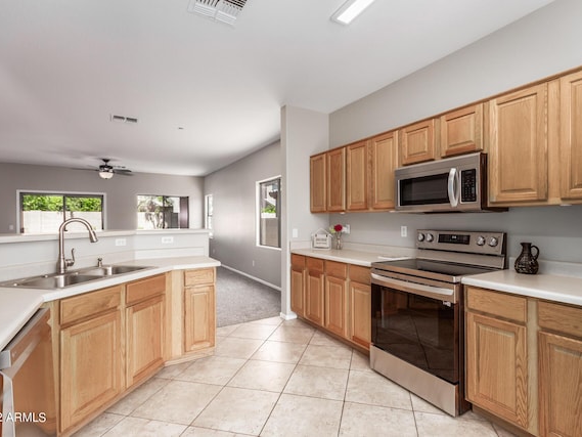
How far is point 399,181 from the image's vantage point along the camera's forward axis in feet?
9.04

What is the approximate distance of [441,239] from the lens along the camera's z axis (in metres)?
2.67

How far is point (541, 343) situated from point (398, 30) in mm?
2311

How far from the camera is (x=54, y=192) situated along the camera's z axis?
311 inches

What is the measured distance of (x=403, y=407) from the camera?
6.82 feet

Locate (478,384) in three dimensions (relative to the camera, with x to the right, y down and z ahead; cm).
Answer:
(116, 103, 188)

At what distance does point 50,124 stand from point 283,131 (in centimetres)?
351

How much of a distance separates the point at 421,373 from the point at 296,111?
3.21 meters

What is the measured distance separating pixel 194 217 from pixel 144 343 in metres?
7.70

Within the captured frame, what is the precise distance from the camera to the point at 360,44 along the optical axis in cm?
257

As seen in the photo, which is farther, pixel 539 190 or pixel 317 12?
pixel 317 12

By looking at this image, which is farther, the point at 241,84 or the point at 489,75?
the point at 241,84

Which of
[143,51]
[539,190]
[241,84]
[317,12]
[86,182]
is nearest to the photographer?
[539,190]

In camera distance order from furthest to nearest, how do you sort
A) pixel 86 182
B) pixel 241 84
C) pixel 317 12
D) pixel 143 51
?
pixel 86 182 → pixel 241 84 → pixel 143 51 → pixel 317 12

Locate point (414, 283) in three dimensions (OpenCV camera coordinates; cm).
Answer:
(89, 47, 220)

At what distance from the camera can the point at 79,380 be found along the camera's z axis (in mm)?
1846

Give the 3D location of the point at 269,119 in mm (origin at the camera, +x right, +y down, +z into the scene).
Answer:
(-307, -1438, 4506)

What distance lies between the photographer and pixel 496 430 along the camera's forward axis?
6.04ft

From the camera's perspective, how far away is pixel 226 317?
4083 mm

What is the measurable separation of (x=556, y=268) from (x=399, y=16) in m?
2.05

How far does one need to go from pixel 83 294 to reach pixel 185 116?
10.3 ft

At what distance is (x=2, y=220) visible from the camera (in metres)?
7.29

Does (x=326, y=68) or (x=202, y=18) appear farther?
(x=326, y=68)
